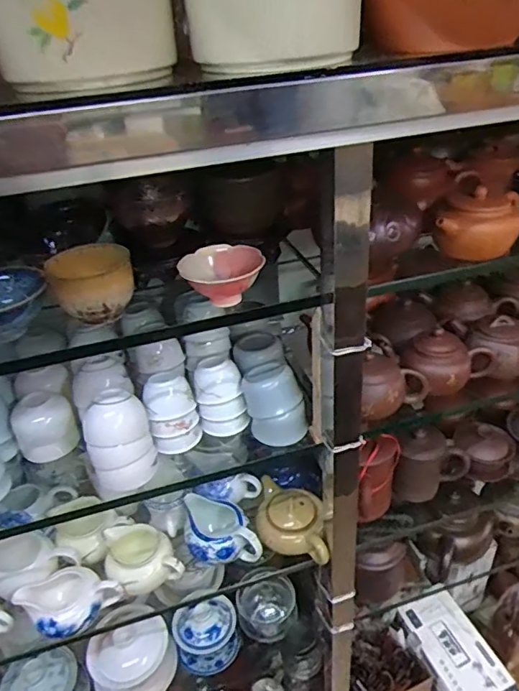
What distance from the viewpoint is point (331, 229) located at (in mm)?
407

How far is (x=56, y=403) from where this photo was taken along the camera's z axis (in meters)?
0.548

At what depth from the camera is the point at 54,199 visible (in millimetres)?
518

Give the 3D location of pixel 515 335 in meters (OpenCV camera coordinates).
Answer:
(0.304, -0.012, 0.625)

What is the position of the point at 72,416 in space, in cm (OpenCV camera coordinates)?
(-19.7, 7.6, 55.8)

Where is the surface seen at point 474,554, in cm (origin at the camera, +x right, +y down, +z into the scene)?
(32.2, 31.3, 78.8)

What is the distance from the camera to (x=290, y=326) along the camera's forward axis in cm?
74.7

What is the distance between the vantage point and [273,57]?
311 millimetres

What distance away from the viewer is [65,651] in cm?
68.3

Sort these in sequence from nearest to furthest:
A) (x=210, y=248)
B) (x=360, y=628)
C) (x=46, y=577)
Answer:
1. (x=210, y=248)
2. (x=46, y=577)
3. (x=360, y=628)

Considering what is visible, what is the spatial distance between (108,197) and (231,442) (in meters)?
0.393

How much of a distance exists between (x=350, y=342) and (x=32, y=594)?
18.20 inches

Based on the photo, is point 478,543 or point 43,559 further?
point 478,543

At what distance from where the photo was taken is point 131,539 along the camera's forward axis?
678mm

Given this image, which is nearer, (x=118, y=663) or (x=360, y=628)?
(x=118, y=663)

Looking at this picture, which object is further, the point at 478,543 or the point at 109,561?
the point at 478,543

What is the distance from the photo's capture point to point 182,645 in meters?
0.692

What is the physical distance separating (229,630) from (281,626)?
0.090m

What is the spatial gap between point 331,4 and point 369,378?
0.351 m

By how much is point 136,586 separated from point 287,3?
0.587 meters

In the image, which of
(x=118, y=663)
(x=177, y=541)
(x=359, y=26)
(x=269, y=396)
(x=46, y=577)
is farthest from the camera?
(x=177, y=541)

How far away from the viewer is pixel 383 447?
0.659m

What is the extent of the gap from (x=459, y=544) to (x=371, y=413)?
1.188 ft
